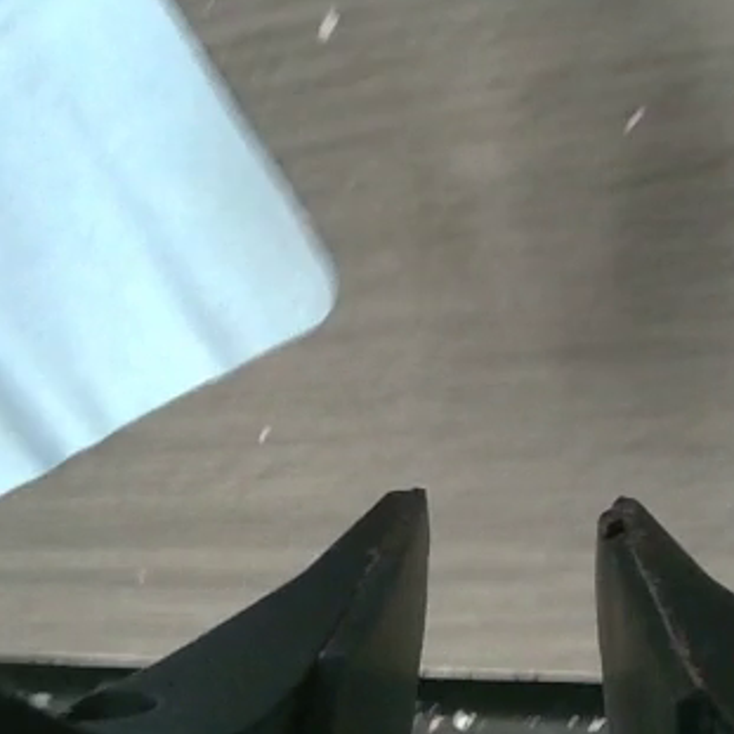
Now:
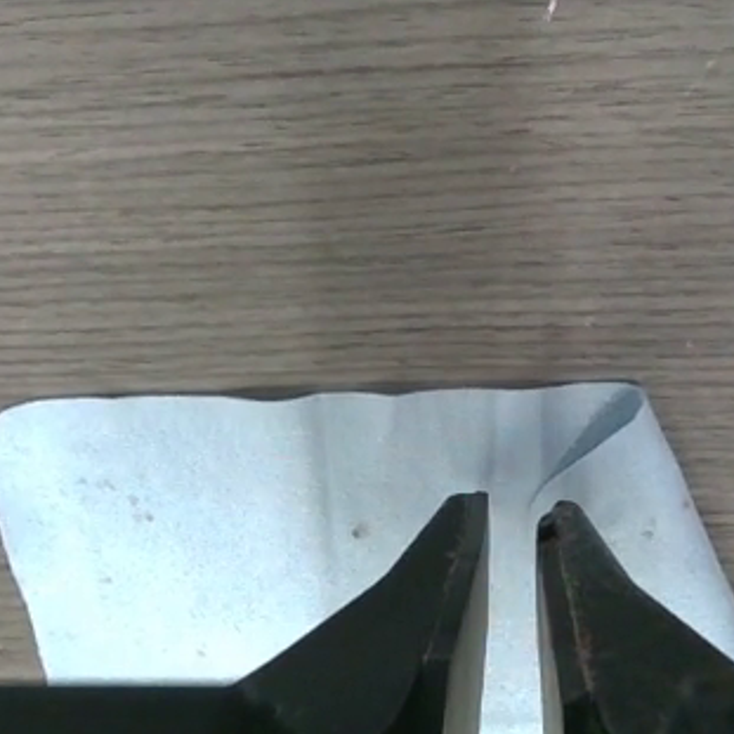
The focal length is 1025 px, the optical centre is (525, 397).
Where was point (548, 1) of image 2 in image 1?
out of view
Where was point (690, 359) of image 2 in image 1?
out of view
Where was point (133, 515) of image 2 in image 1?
out of view
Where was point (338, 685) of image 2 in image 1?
on the gripper
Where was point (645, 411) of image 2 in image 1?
out of view
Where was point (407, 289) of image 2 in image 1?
out of view
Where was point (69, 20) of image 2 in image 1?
out of view
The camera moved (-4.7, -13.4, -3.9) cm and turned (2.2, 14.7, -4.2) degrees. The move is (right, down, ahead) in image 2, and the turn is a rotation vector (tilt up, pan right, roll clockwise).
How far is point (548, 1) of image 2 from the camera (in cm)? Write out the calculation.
Match in image 1: out of view, so can't triangulate
Depth: about 12.9 cm
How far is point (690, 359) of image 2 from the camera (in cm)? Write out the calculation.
Match in image 1: out of view, so can't triangulate
Depth: about 14.6 cm
